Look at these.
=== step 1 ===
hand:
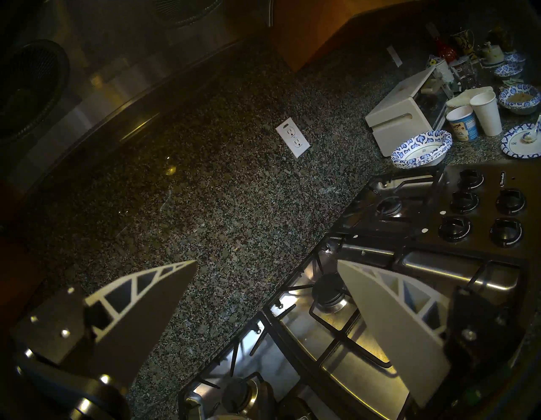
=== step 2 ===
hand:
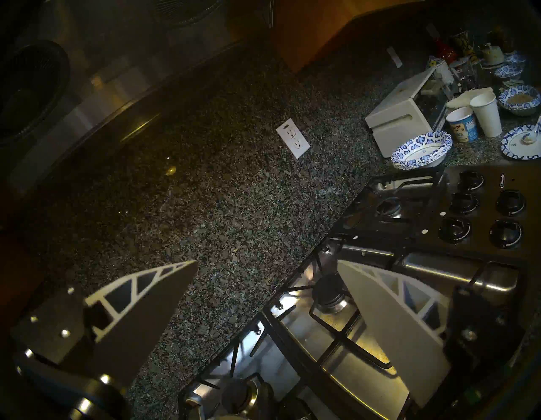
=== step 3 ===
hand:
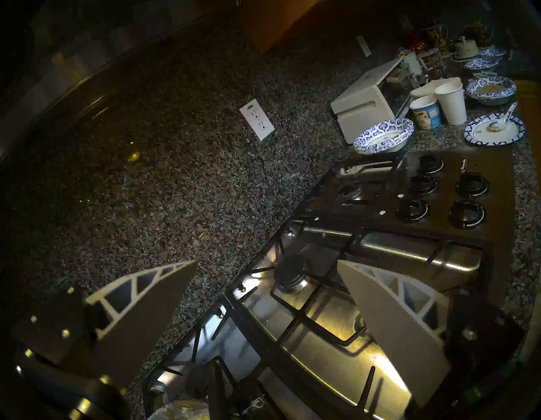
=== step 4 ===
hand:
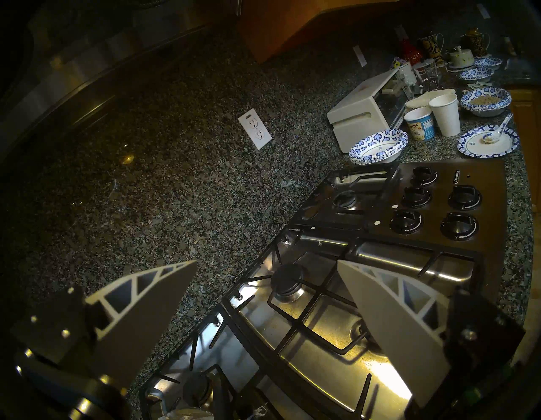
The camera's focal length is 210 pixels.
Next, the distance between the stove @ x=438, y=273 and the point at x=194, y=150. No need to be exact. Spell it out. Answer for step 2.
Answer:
five hundred ninety-three millimetres
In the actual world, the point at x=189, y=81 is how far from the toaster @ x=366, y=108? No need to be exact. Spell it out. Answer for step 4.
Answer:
five hundred sixty-two millimetres
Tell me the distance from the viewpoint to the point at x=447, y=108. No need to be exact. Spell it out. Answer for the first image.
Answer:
five hundred seventy-six millimetres
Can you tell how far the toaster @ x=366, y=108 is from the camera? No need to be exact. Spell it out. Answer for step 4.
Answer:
six hundred fifty-six millimetres
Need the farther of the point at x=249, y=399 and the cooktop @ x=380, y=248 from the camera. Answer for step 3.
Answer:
the cooktop @ x=380, y=248
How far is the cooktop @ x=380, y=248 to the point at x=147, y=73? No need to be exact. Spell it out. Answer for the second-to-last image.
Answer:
six hundred fifty-two millimetres
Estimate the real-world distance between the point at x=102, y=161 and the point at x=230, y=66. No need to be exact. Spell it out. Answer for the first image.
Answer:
four hundred twenty-three millimetres
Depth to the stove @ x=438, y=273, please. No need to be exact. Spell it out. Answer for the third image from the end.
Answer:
three hundred nineteen millimetres
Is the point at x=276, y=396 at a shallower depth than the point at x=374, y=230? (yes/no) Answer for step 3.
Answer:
yes
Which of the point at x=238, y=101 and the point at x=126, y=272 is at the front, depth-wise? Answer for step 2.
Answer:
the point at x=126, y=272
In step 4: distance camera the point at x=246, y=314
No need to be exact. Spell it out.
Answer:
four hundred fifty-one millimetres
